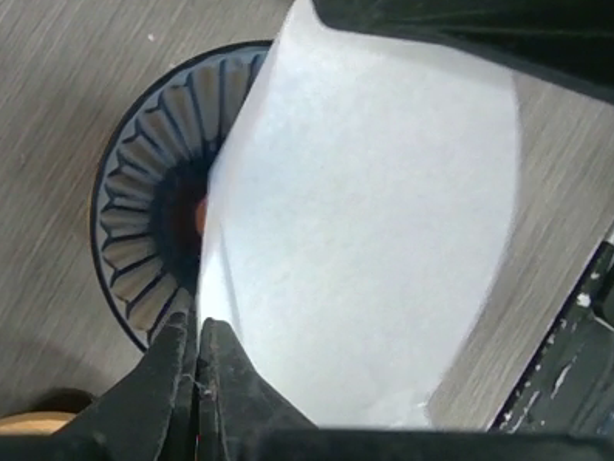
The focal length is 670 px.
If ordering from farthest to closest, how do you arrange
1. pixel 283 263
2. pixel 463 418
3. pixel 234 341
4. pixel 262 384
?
1. pixel 463 418
2. pixel 283 263
3. pixel 234 341
4. pixel 262 384

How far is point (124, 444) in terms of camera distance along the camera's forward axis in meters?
0.074

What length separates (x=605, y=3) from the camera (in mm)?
115

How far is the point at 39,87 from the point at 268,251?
0.800 feet

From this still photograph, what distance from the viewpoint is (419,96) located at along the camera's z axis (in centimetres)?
14.8

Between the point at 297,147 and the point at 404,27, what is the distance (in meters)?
0.032

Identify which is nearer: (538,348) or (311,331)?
(311,331)

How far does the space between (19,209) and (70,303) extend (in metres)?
0.057

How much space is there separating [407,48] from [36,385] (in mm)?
283

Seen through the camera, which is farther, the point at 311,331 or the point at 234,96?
the point at 234,96

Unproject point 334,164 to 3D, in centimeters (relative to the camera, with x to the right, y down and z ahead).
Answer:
(0.6, -1.4, 14.9)

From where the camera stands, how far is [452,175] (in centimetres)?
15.3

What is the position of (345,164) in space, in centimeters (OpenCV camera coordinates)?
(0.8, -1.4, 14.9)

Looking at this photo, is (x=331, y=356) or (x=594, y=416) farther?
(x=594, y=416)

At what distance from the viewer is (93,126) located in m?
0.345

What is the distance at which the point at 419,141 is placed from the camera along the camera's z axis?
150 mm

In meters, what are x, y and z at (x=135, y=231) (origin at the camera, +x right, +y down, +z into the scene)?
(-0.047, 0.000, 0.176)

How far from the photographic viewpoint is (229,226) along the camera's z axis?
145 millimetres

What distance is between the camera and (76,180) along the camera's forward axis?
34.4cm

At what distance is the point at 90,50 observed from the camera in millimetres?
344

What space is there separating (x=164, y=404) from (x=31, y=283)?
11.00 inches

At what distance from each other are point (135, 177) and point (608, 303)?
348 mm

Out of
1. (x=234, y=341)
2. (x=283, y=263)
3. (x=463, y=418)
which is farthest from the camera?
(x=463, y=418)
